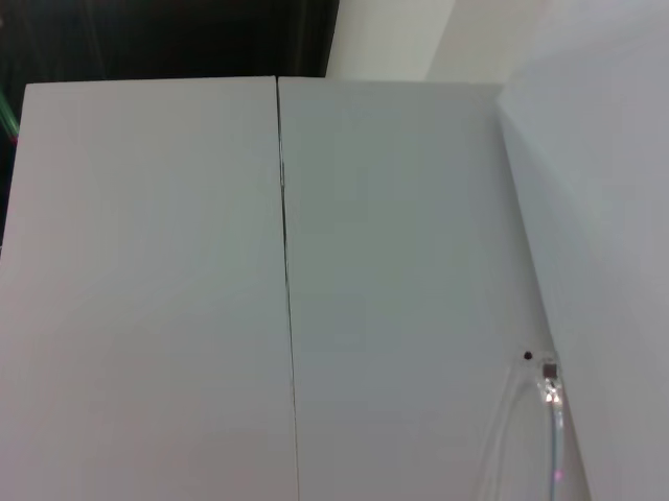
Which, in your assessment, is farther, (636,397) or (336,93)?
(336,93)

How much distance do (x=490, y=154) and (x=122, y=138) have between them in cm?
57.1

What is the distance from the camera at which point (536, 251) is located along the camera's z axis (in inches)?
35.94

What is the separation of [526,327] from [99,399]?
1.901ft

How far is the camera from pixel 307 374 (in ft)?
2.775

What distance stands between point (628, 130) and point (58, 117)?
0.796 m

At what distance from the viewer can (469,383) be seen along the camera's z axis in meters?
0.856

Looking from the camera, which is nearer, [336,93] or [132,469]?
[132,469]

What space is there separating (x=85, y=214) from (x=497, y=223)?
0.607 metres

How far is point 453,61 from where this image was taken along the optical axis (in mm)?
1429

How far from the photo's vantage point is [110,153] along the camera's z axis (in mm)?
957

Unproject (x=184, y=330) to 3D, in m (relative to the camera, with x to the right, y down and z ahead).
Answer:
(-0.213, 0.106, 0.860)

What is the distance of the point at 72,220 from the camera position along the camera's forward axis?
2.997 ft

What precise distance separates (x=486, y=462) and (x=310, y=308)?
1.002 ft

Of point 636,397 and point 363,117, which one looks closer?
point 636,397

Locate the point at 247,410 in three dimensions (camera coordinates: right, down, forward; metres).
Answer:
(-0.122, 0.205, 0.820)

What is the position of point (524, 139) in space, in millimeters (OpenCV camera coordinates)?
(270, -167, 940)

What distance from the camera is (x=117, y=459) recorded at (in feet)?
2.560

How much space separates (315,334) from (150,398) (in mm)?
228

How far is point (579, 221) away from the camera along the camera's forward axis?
0.792 metres

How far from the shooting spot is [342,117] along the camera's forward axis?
1013 mm
